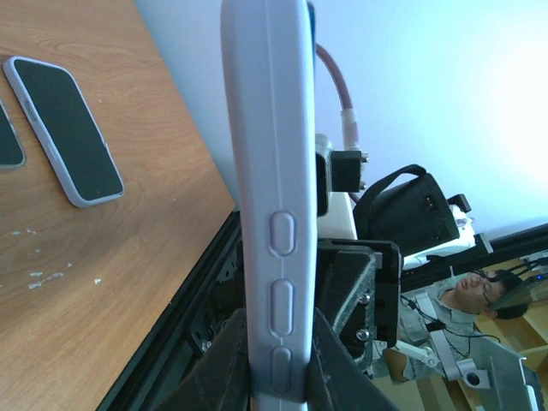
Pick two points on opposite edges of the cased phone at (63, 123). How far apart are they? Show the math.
Real size ~ 15.3 cm
Edge pixels: (30, 58), (103, 202)
Size in the image = sqrt((103 - 30)**2 + (202 - 58)**2) = 161 px
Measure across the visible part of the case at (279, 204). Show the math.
Real size ~ 1.2 cm
Edge pixels: (240, 205), (317, 204)
Size in the image = sqrt((317 - 240)**2 + (205 - 204)**2) = 77 px
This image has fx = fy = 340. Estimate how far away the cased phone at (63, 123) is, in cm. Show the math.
Depth = focal length * real size / size in the image = 340 * 15.3 / 161 = 32.3 cm
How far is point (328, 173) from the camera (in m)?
0.179
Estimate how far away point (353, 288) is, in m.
0.161
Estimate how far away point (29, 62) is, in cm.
31.8
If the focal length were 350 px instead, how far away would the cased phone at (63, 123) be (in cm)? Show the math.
Depth = focal length * real size / size in the image = 350 * 15.3 / 161 = 33.3 cm
